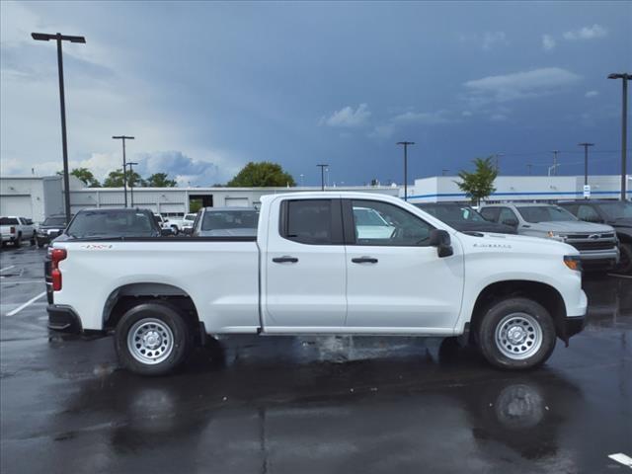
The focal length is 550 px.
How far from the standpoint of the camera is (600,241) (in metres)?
12.5

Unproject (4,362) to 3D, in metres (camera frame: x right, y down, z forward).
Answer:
(-3.83, 1.55, 6.72)

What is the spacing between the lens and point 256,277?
5715 millimetres

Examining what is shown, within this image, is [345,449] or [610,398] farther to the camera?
[610,398]

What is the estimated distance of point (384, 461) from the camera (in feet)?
12.9

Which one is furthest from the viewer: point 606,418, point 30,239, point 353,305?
point 30,239

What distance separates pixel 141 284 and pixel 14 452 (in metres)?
2.11

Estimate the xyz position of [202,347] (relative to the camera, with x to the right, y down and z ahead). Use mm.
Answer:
(-1486, 1447, 7191)

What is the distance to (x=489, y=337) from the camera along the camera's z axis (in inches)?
229

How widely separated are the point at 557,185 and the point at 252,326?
193 ft

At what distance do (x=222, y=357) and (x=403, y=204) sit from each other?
2.90m

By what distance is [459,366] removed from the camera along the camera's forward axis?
20.2 feet

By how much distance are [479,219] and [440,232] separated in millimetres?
8453

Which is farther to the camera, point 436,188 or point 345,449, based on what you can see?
point 436,188

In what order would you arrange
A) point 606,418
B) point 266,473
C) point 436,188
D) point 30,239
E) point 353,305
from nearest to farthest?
point 266,473 < point 606,418 < point 353,305 < point 30,239 < point 436,188

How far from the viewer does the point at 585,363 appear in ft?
20.4

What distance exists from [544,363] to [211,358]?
3.89 meters

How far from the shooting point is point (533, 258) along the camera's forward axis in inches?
227

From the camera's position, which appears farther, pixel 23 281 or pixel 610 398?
pixel 23 281

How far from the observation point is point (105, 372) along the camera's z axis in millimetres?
6250

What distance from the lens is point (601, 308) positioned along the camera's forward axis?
31.0ft

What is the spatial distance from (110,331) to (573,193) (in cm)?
6013

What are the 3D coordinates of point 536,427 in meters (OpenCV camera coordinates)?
(1.82, 1.57, 4.52)
